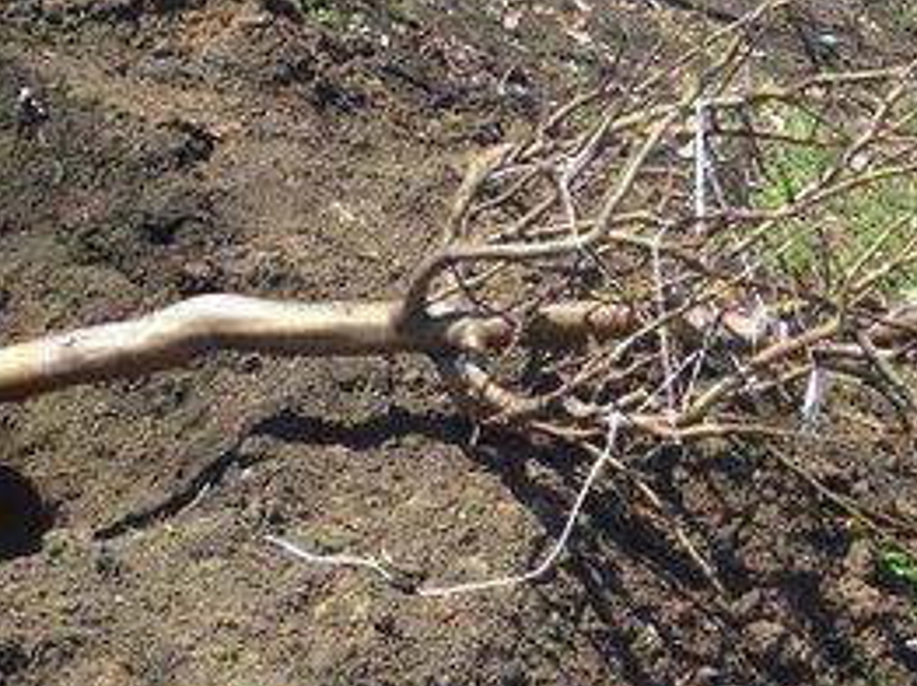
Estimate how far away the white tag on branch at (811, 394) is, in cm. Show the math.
Opposite edges: (817, 364), (808, 434)
True span: about 14.1 cm
Span in pixels = sqrt((817 - 808)^2 + (434 - 364)^2) = 71 px
Focal length: about 1980 px
Distance from the camera = focal length * true span / span in pixels = 1980 * 14.1 / 71 = 393.2 cm
